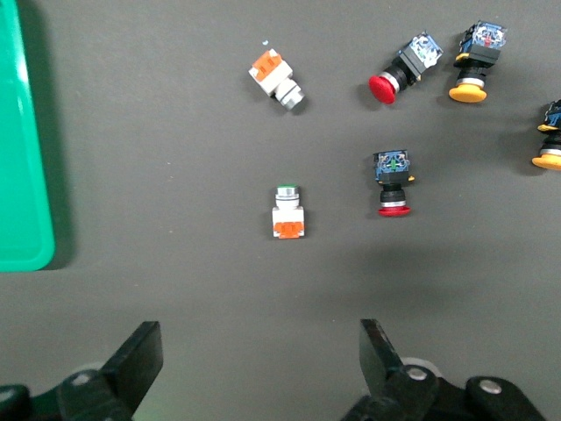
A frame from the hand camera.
Operator: State the lateral offset of the green tray at pixel (26,227) with respect to the gripper tips.
[A] right: 12.5 inches [B] left: 12.5 inches
Robot: [B] left: 12.5 inches
Operator: 20 inches forward along the gripper axis — would that still leave it short of the green tray at pixel (26,227)?
[A] Yes [B] No
Robot: [B] No
Operator: Operator here: in the gripper camera, should I jog up or down to aim at the green tray at pixel (26,227)?
[A] up [B] down
Robot: [A] up
